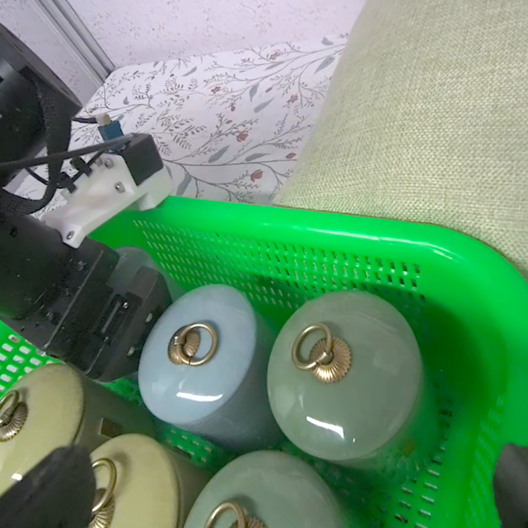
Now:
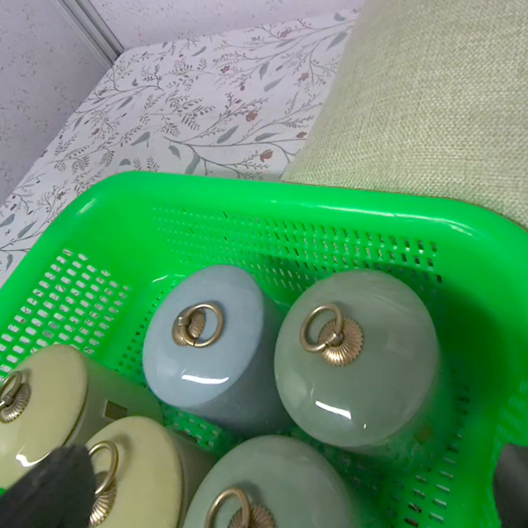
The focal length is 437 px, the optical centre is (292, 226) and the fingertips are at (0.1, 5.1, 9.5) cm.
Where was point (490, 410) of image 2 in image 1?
[471, 423]
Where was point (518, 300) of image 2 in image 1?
[494, 319]
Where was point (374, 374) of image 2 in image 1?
[362, 390]
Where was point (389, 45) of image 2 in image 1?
[374, 77]
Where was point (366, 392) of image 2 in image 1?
[354, 407]
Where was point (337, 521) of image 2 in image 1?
out of view
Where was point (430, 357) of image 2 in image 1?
[414, 373]
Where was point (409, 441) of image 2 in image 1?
[395, 454]
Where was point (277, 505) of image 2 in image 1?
[270, 517]
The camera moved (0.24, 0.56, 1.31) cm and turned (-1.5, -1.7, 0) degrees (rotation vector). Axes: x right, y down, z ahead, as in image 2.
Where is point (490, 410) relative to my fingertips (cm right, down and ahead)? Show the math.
Same point in image 1: (471, 423)
Lens distortion: small
With the camera's turn undone = (471, 423) rotated by (1.5, 1.7, 0) degrees = (484, 412)
Parallax in x = 484 - 490 = -6 px, too small to triangulate
Estimated depth ≈ 23.9 cm
Right of the camera ≈ 10.8 cm
Down from the camera ≈ 9.4 cm
From the fingertips = (right, down, depth) - fingertips = (10.8, 9.4, 23.9) - (0.1, 5.1, 9.5) = (10.7, 4.3, 14.4) cm
Is that point where the fingertips would close? no
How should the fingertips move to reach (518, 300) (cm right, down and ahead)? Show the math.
Same point in image 1: (494, 319)
Lens distortion: small
With the camera's turn undone = (494, 319) rotated by (1.5, 1.7, 0) degrees = (509, 308)
Parallax in x = 509 - 518 = -9 px, too small to triangulate
Estimated depth ≈ 19.1 cm
Right of the camera ≈ 9.9 cm
Down from the camera ≈ 3.0 cm
From the fingertips = (right, down, depth) - fingertips = (9.9, 3.0, 19.1) - (0.1, 5.1, 9.5) = (9.8, -2.1, 9.6) cm
Is that point where the fingertips would close? no
